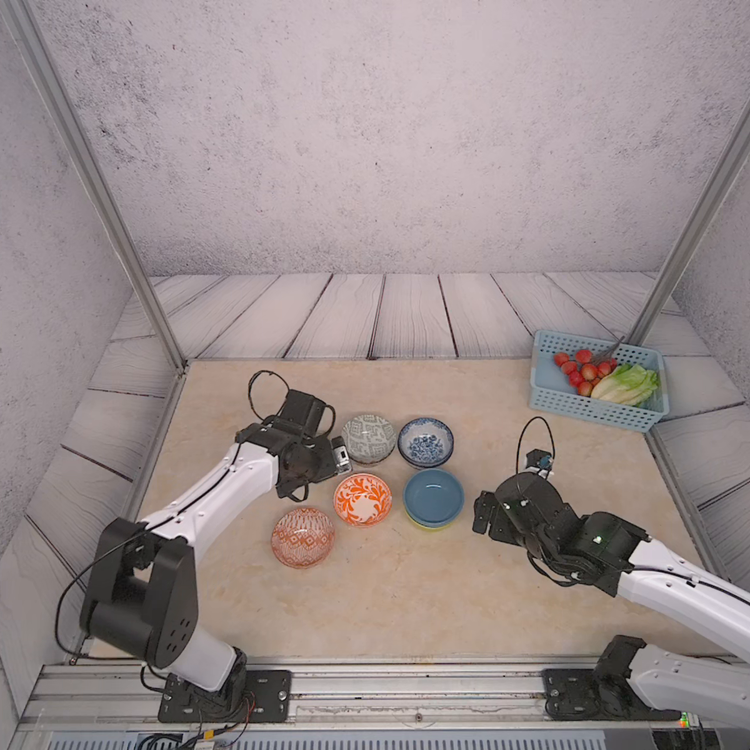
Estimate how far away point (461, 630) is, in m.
0.813
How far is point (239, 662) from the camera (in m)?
0.660
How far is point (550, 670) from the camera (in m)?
0.764
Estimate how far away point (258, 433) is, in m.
0.646
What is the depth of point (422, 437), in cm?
104.2
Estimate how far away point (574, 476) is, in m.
1.011
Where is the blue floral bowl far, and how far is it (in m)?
(424, 442), 1.037 m
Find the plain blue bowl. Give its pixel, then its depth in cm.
(432, 497), 92.6 cm
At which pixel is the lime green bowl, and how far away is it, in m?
(407, 514), 0.898 m
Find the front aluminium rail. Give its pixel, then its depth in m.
(389, 692), 0.761 m
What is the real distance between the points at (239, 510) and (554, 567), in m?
0.382
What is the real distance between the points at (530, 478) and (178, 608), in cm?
42.8
